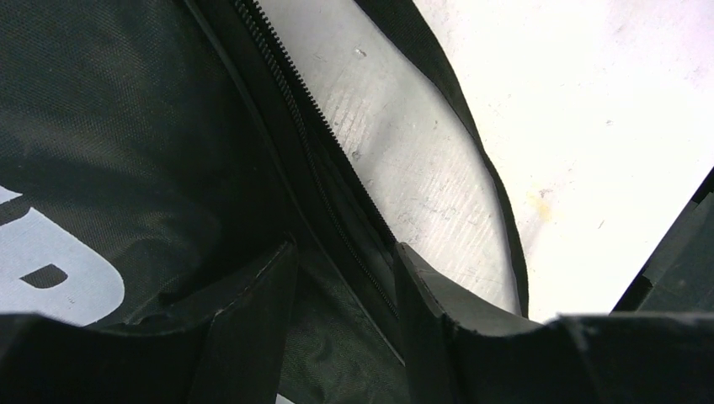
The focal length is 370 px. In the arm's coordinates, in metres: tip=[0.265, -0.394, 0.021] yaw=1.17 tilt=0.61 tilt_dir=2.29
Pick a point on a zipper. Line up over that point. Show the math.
Zipper: at (269, 52)
Spot straight below the gripper: (340, 244)
Error right in the image: about -0.024 m
Error up in the image: about 0.074 m
Image right, in the arm's axes = (cos(yaw), sin(yaw)) = (cos(1.17), sin(1.17)) = (0.390, 0.921)
Image up, in the arm's axes = (-sin(yaw), cos(yaw)) = (-0.921, 0.390)
Move = error right * image right + error up * image up = -0.024 * (0.390, 0.921) + 0.074 * (-0.921, 0.390) = (-0.078, 0.007) m
Target = tip + move = (0.265, -0.394) + (-0.078, 0.007) = (0.187, -0.387) m
Length of the move = sqrt((-0.078)^2 + 0.007^2) = 0.078 m
Lined up already (within 0.02 m)? 0.078 >= 0.02, so no
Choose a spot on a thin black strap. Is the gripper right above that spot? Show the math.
Thin black strap: at (410, 31)
Spot straight below the gripper: (340, 244)
Error right in the image: about 0.028 m
Error up in the image: about 0.082 m
Image right, in the arm's axes = (cos(yaw), sin(yaw)) = (cos(1.17), sin(1.17)) = (0.390, 0.921)
Image up, in the arm's axes = (-sin(yaw), cos(yaw)) = (-0.921, 0.390)
Move = error right * image right + error up * image up = 0.028 * (0.390, 0.921) + 0.082 * (-0.921, 0.390) = (-0.065, 0.058) m
Target = tip + move = (0.265, -0.394) + (-0.065, 0.058) = (0.200, -0.336) m
Length of the move = sqrt((-0.065)^2 + 0.058^2) = 0.087 m
Lined up (within 0.02 m)? 0.087 >= 0.02, so no
